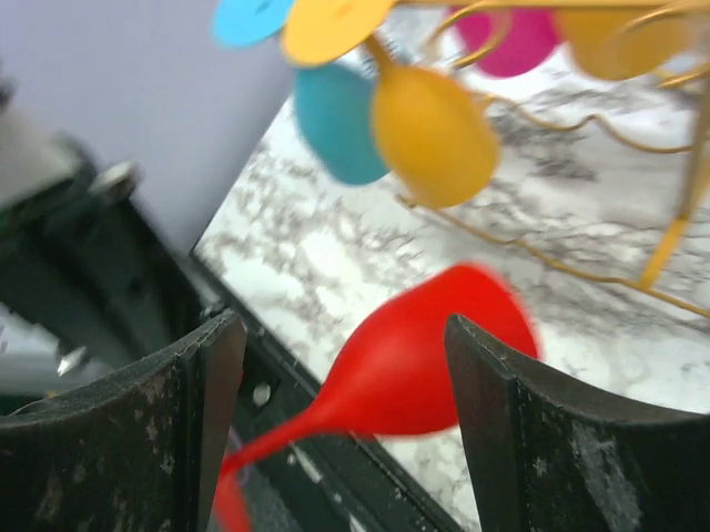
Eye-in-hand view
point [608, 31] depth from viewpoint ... 10 inches
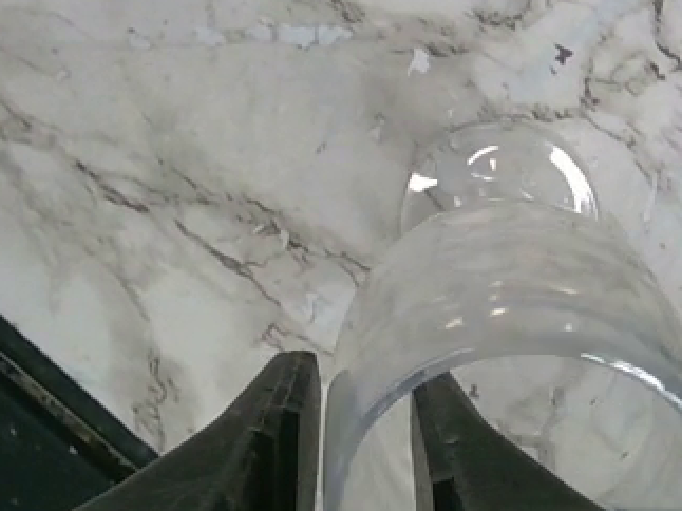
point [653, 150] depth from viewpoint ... 11 inches
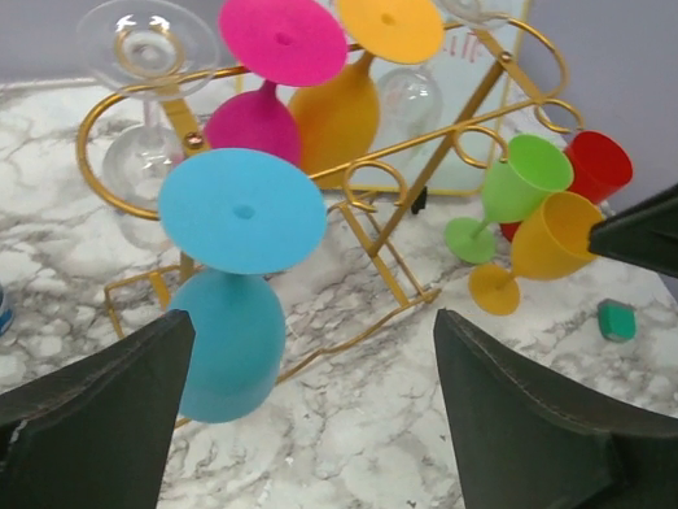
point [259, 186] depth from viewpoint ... 9 inches
